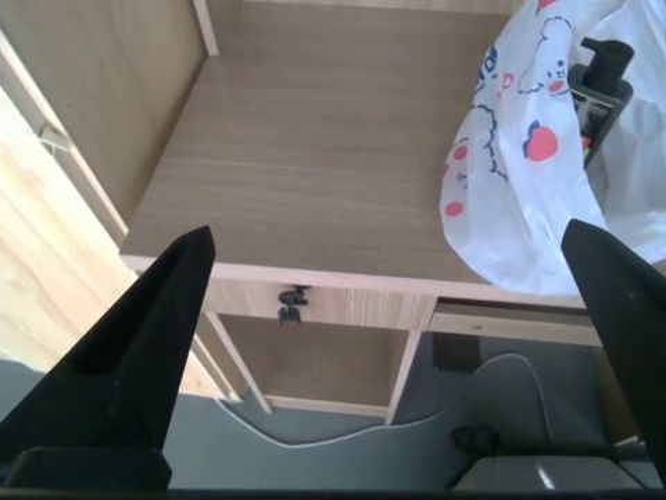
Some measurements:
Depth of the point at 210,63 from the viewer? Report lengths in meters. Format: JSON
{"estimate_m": 0.633}
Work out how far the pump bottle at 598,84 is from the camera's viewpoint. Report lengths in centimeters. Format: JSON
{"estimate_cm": 43.4}
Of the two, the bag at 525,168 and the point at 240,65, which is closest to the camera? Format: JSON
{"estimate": "bag at 525,168"}
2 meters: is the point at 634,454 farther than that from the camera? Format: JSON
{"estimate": false}
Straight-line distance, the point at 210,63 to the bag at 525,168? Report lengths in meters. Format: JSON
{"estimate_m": 0.458}
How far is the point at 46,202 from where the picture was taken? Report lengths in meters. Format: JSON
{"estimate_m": 0.473}
